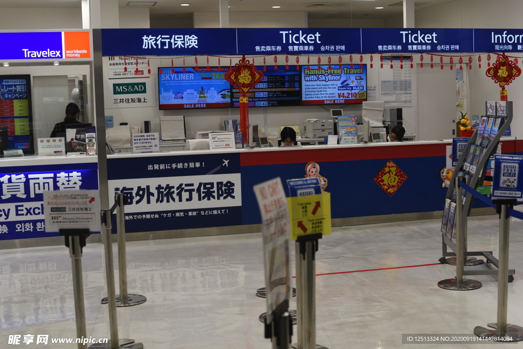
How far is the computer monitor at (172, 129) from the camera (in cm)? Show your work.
Edge pixels: (160, 127), (185, 127)
Actual span ≈ 34.9 cm
Apparent span = 185 - 160 = 25 px
Focal length ≈ 730 px
Distance = focal length * actual span / apparent span = 730 * 34.9 / 25 = 1019.1 cm
